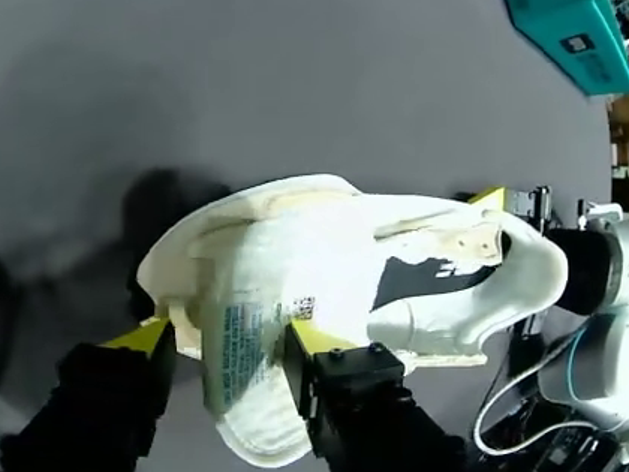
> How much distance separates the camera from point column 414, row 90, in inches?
Approximately 9.4in.
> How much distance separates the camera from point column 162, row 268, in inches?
Approximately 5.5in.
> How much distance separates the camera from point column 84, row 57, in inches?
Approximately 5.5in.
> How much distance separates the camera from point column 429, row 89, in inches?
Approximately 9.6in.
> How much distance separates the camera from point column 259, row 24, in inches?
Approximately 7.1in.
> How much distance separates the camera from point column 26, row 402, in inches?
Approximately 5.9in.
